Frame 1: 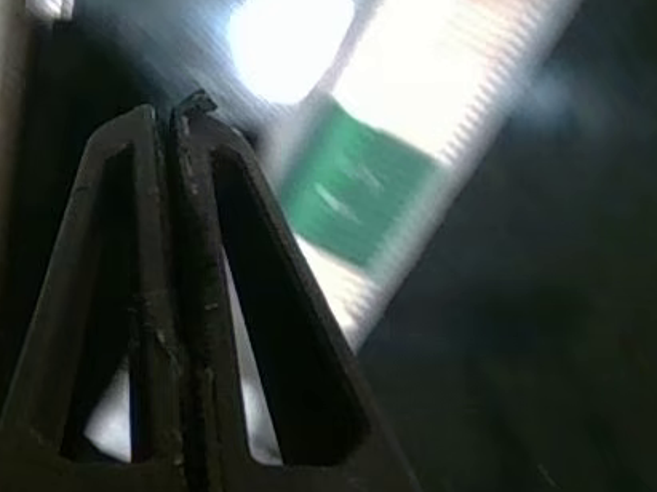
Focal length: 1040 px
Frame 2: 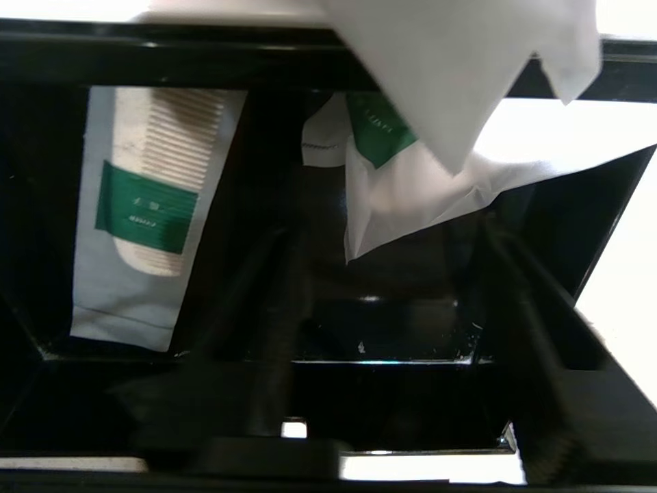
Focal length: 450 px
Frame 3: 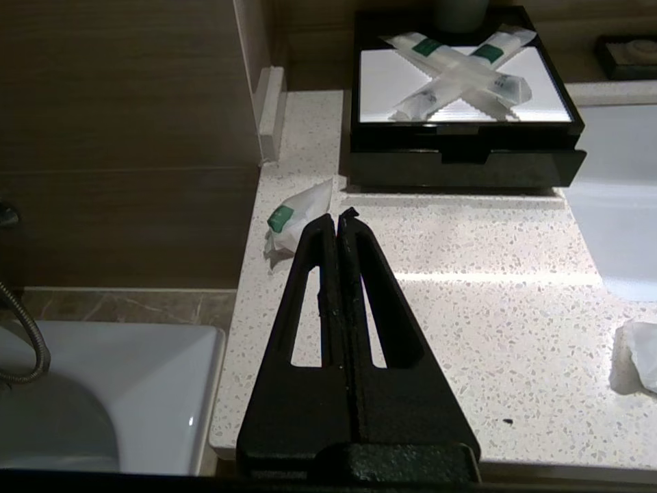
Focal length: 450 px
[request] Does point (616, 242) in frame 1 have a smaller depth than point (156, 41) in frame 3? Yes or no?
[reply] Yes
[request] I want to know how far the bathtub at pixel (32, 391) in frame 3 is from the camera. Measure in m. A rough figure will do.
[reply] ~0.64 metres
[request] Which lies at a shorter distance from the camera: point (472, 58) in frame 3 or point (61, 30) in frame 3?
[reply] Point (61, 30) in frame 3
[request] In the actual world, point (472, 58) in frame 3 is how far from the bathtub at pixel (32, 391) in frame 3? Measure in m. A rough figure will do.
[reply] ~0.75 metres
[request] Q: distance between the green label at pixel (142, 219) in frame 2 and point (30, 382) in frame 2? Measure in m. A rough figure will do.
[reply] ~0.10 metres
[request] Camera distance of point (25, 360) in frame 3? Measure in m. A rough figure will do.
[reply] ~0.62 metres
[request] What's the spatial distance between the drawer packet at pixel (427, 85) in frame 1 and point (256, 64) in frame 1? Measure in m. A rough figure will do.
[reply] ~0.04 metres
